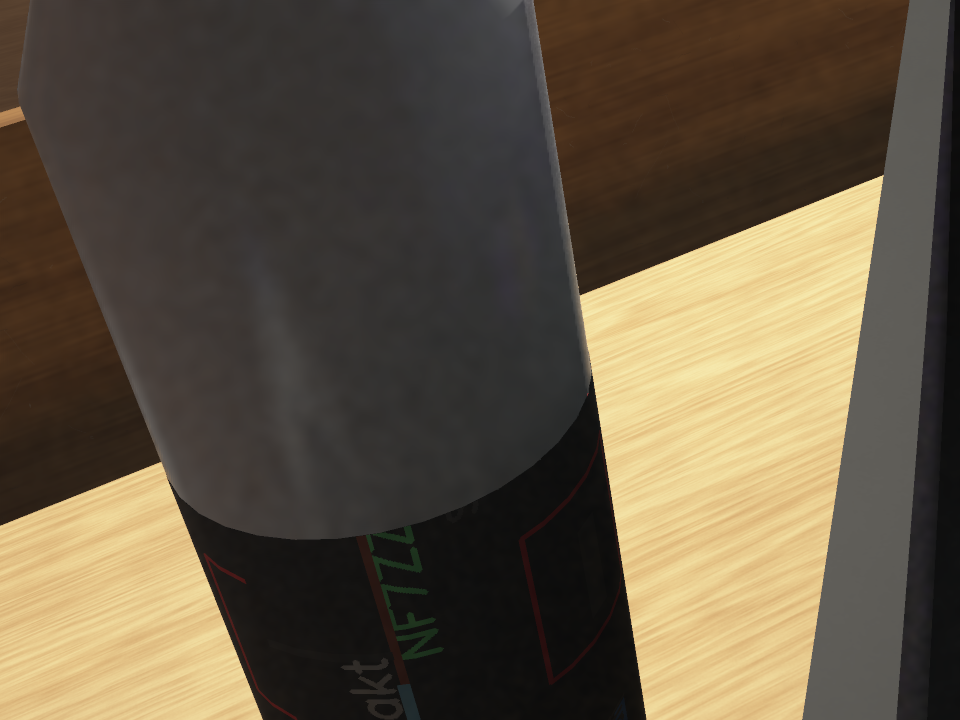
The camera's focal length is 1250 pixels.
> Need depth of the point at <358, 284> from the camera. In cm, please.
19.2
> Depth estimate for the point at <177, 264>, please. In cm, please.
19.2
> Would you say the point at <162, 704> or the point at <235, 121> is farther from the camera?
point at <162, 704>
> Compute the norm of the vector from the point at <235, 121> to the point at <690, 442>. In cm, please.
32.7
> Tell me how far into the scene the point at <690, 442> sits, measured from the camera. In cm, please.
47.6
> The point at <844, 457> — depth in cm?
18.9
